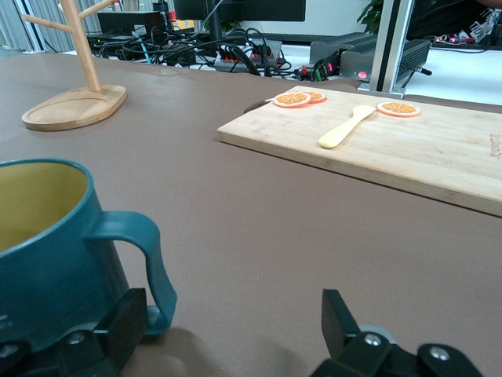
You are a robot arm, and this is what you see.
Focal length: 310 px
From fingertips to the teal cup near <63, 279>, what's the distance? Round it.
0.08m

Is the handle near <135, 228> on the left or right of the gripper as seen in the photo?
left

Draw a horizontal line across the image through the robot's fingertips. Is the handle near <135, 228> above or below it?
above

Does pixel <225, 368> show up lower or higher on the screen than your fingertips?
lower

